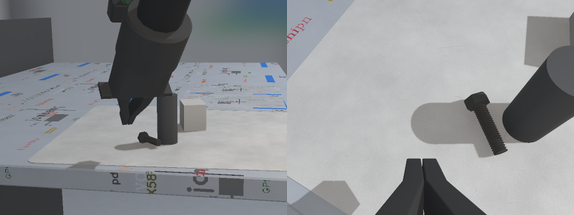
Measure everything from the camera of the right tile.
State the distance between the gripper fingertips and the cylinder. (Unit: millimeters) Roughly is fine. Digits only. 75
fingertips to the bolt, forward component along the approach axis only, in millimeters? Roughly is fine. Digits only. 58
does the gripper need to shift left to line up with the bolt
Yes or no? No.
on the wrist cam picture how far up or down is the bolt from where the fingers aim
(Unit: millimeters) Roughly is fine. up by 6
